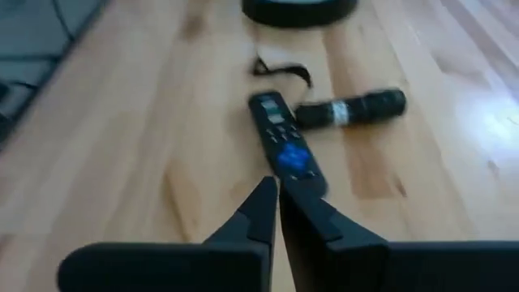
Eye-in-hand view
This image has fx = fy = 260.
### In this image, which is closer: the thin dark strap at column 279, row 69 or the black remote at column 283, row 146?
the black remote

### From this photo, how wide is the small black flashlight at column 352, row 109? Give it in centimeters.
2.8 cm

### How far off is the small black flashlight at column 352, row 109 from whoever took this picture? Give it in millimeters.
280 mm

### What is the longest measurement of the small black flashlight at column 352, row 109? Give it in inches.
4.7 in

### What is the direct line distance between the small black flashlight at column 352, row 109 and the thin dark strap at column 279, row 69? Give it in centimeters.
13.0 cm

